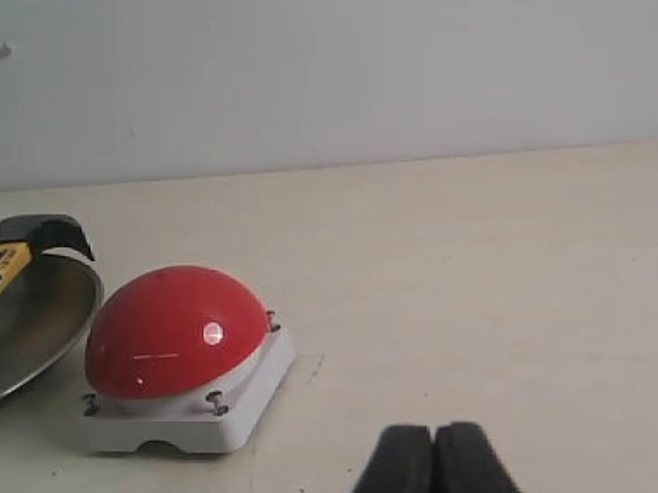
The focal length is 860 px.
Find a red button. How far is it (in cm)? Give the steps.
Pixel: (185, 324)
Endpoints: (86, 353), (262, 305)
Span in the image = √((262 - 86)² + (353 - 305)²) = 182 px
Actual span ≈ 8.8 cm
Distance = focal length × actual span / span in the image = 860 × 8.8 / 182 = 41.6 cm
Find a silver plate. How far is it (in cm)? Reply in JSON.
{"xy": [40, 316], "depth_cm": 56.0}
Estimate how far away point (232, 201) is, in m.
0.689
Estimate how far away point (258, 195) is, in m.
0.689
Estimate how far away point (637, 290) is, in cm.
50.1
